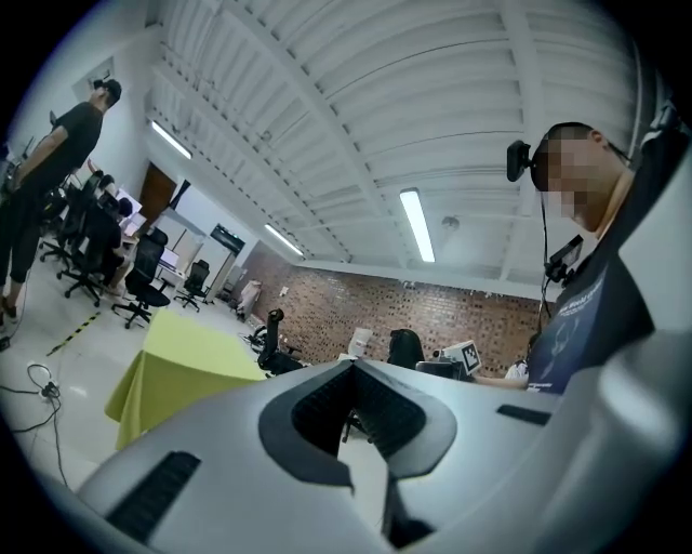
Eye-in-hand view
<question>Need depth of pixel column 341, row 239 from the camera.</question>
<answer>11.6 feet</answer>
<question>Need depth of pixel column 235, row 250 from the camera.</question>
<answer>25.0 feet</answer>
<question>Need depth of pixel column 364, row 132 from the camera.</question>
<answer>4.5 feet</answer>
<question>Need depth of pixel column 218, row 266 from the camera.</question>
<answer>13.5 feet</answer>
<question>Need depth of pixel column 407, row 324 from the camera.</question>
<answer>8.3 feet</answer>
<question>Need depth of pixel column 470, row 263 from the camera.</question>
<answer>8.0 feet</answer>
